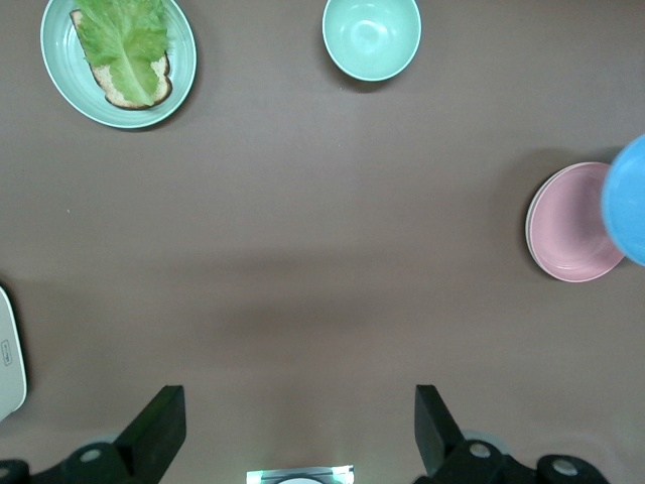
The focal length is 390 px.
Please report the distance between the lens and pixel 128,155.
57.6 cm
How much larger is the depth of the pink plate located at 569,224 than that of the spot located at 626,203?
9.5 cm
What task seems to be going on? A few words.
Making a sandwich
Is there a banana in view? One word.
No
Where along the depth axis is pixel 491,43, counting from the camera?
58.9 cm
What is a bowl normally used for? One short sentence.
It is used to hold or serve food.
